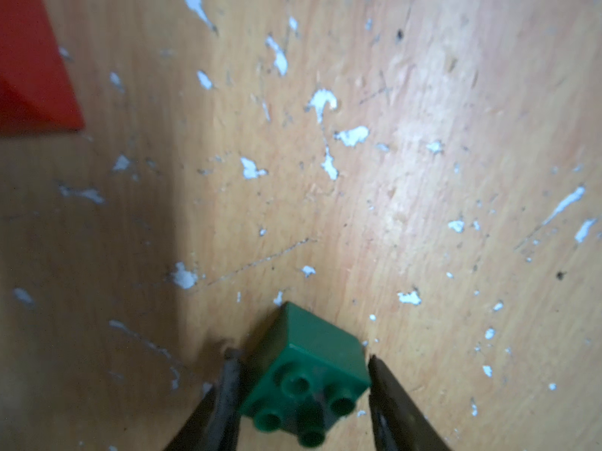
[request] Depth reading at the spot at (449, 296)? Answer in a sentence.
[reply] Seen from the camera, the spot at (449, 296) lies at a depth of 3.7 inches.
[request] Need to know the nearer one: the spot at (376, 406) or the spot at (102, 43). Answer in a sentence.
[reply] Of the spot at (376, 406) and the spot at (102, 43), nearest the camera position is the spot at (102, 43).
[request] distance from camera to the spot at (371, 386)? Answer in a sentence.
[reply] The distance between the lens and the spot at (371, 386) is 3.4 inches.
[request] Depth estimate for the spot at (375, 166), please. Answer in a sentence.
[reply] From the lens, the spot at (375, 166) is about 3.0 inches away.
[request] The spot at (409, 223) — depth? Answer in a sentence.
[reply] The z-distance from the camera to the spot at (409, 223) is 3.3 inches.
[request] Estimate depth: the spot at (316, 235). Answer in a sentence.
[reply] The spot at (316, 235) has a depth from the camera of 3.2 inches.
